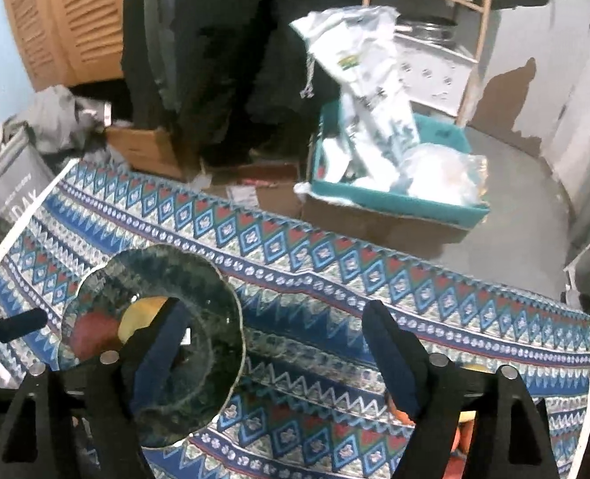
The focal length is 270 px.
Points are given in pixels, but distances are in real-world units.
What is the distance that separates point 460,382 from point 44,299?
1.673ft

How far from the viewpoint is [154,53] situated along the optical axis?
411 mm

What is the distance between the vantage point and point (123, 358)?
0.069m

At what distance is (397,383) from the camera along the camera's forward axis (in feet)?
0.263

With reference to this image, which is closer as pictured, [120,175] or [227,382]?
[227,382]

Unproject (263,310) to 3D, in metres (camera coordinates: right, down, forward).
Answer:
(-0.036, 0.082, 0.310)

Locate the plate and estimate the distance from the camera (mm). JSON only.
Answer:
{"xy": [214, 283], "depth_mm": 289}

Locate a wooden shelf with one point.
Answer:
(484,10)

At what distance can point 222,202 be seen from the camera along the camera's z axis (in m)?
0.386

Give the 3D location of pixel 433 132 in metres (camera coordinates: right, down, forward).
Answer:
(0.343, -0.257, 0.573)

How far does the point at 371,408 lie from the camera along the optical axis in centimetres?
25.1

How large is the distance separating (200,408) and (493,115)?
178.8 centimetres

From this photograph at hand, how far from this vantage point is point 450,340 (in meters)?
0.292

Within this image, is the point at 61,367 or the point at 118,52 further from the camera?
the point at 118,52

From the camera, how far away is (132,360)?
0.069m

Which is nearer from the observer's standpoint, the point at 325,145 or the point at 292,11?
the point at 292,11

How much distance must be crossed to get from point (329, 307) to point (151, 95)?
0.584 meters

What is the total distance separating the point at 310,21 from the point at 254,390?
0.491m

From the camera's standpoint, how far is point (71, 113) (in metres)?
0.560
